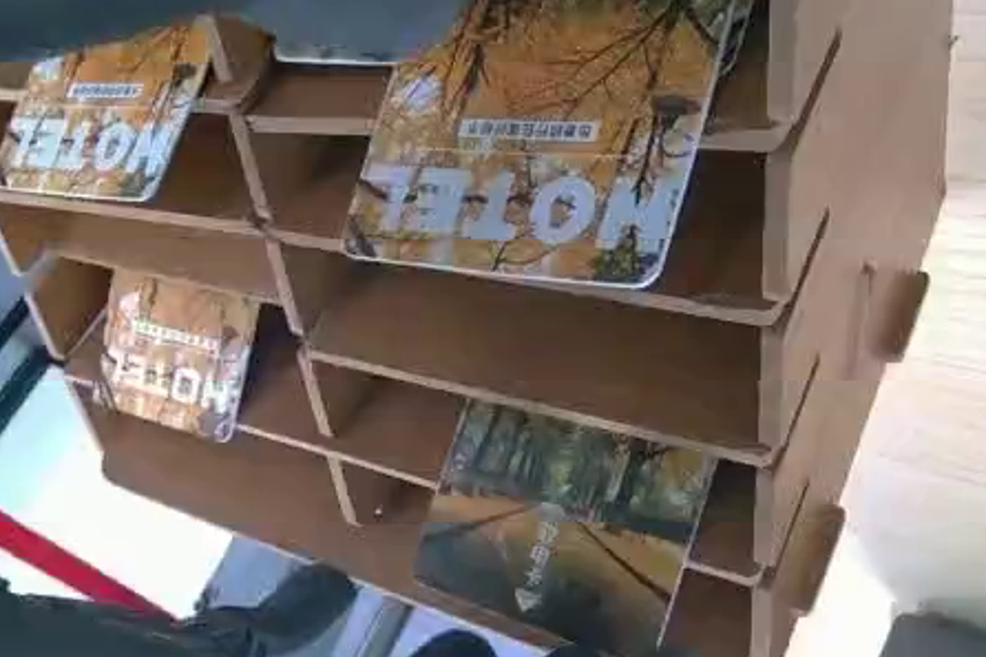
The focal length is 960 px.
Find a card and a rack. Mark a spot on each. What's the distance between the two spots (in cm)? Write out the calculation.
Card: at (538, 129), depth ≈ 13.1 cm
Rack: at (728, 361), depth ≈ 15.5 cm
Difference across the image ≈ 4.4 cm
Depth difference = 15.5 − 13.1 = 2.4 cm
Distance = √(difference across the image² + depth difference²) = √(4.4² + 2.4²) = 5.0 cm
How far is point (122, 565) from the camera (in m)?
3.185
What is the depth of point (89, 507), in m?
3.171
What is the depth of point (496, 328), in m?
0.175
